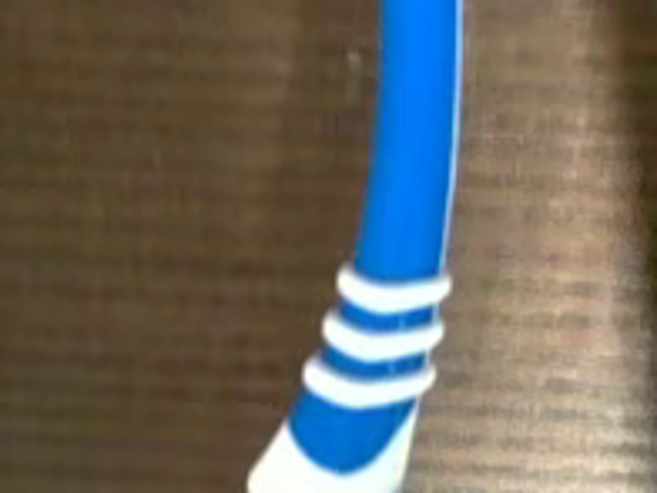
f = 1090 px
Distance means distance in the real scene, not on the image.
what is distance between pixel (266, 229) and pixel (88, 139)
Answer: 0.6 inches
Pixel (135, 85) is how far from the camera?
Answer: 3.3 inches
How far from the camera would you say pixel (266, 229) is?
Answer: 3.4 inches
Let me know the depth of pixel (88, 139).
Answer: 3.4 inches
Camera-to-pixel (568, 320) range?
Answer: 3.5 inches
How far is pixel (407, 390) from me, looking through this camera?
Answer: 3.4 inches
